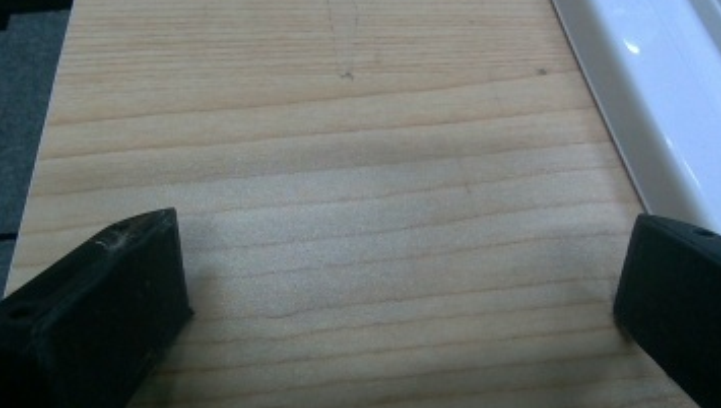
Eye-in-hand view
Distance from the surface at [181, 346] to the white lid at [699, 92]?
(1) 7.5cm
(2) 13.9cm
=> 2
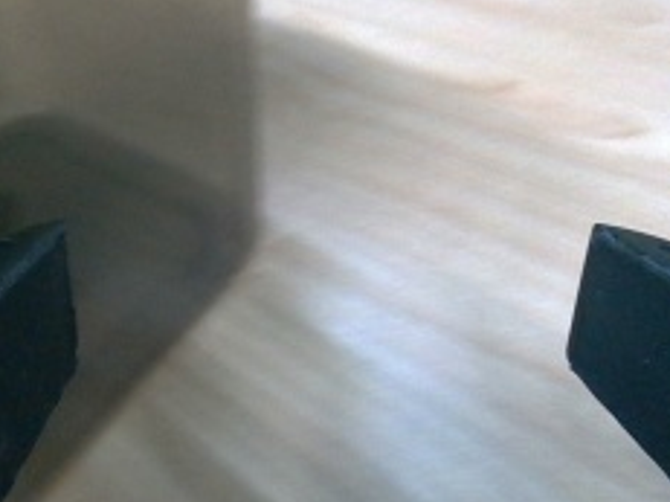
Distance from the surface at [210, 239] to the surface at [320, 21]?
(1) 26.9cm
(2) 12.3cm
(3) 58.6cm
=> 2
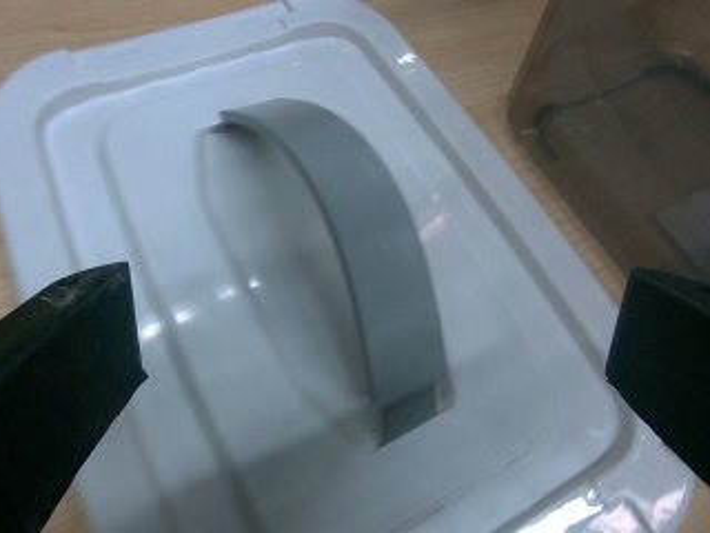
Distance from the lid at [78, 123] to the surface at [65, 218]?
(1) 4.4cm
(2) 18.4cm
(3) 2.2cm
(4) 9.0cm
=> 1
